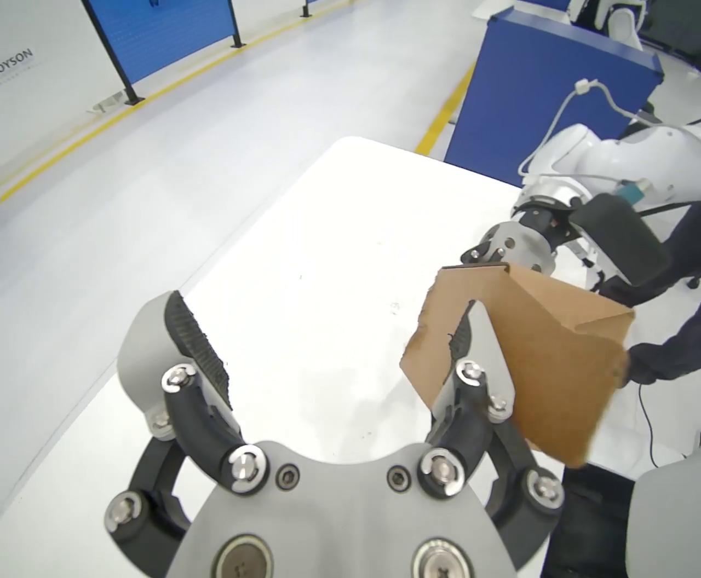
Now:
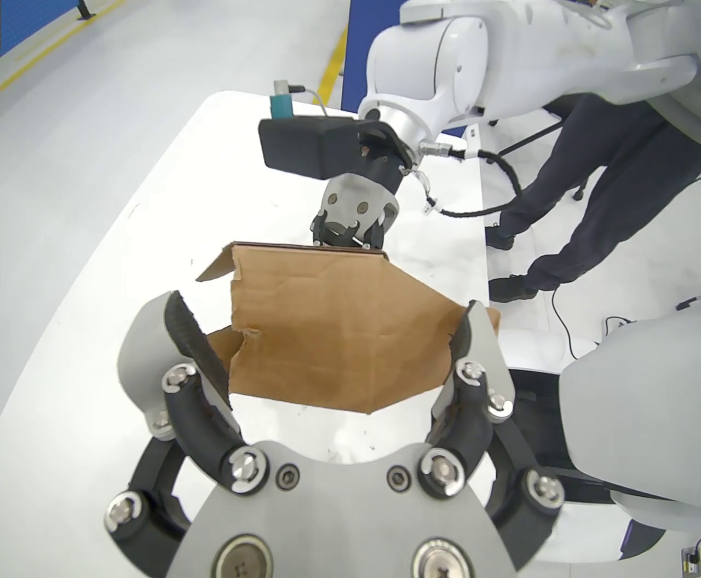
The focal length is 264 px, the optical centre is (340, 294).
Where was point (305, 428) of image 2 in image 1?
[367, 453]
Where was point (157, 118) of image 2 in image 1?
[281, 142]
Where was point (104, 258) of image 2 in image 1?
[235, 259]
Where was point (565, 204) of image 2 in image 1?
[677, 292]
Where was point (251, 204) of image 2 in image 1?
[358, 238]
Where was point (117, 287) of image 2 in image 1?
[240, 285]
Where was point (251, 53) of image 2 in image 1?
[370, 96]
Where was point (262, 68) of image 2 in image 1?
[377, 109]
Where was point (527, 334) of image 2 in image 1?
[608, 427]
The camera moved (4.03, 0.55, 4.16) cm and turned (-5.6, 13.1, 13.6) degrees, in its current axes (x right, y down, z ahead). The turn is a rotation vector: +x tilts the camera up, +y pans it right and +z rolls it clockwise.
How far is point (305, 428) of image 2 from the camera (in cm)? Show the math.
Match in image 1: (367, 453)
Lens distortion: small
With the camera's turn undone = (367, 453) rotated by (5.6, -13.1, -13.6) degrees = (339, 415)
Disparity in x = 339 - 305 = 34 px
Pixels from centre = 339 - 340 = -1 px
Depth = (focal length * move right - pixels from centre * move ahead) / disparity = (264 * 4.03 - (-1) * 4.16) / 34 = (1063.92 - (-4.16)) / 34 = 1068.08 / 34 = 31.4 cm
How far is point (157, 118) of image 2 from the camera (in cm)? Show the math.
Match in image 1: (281, 142)
Lens distortion: too large to triangulate
Estimated depth: about 151.6 cm
